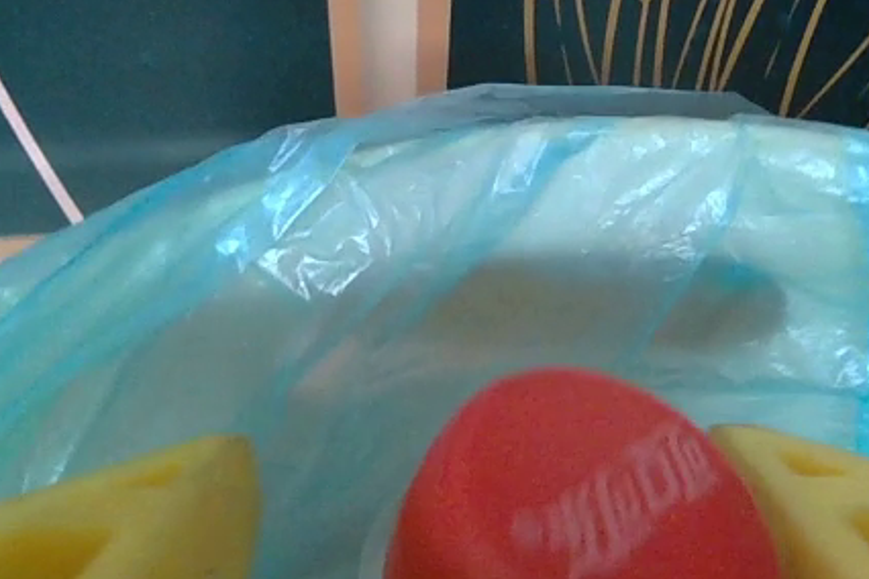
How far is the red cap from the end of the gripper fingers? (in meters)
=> 0.027 metres.
